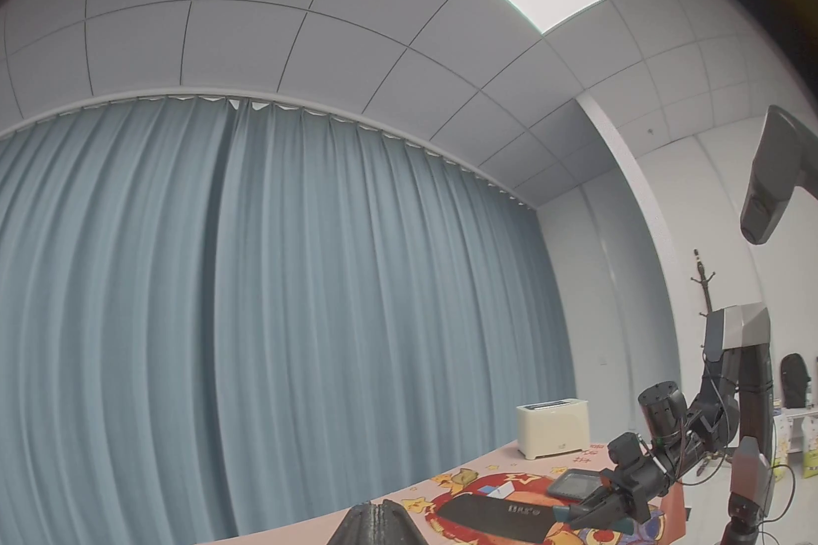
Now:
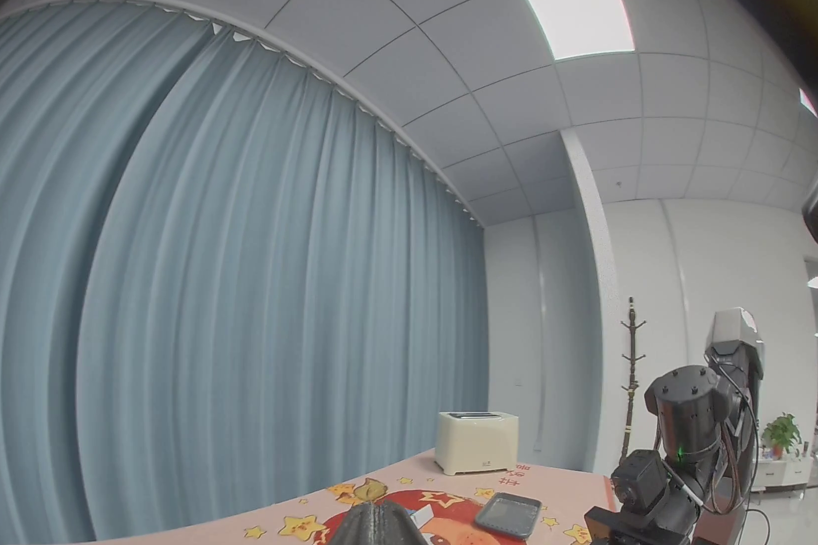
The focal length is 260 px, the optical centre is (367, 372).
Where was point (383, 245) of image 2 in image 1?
[442, 259]
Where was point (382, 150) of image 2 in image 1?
[418, 168]
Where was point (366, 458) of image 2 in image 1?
[460, 453]
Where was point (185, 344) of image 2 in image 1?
[297, 381]
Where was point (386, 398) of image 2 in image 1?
[472, 398]
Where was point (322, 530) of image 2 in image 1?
[431, 505]
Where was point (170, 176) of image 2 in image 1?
[253, 249]
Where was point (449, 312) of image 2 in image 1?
[519, 303]
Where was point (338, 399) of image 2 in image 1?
[429, 405]
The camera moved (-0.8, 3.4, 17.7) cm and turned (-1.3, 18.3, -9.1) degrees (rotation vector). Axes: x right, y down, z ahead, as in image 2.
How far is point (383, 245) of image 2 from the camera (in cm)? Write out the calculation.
Same point in image 1: (442, 259)
Lens distortion: too large to triangulate
Depth ≈ 144.5 cm
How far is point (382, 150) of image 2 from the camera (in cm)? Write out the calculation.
Same point in image 1: (418, 168)
Lens distortion: too large to triangulate
Depth ≈ 144.8 cm
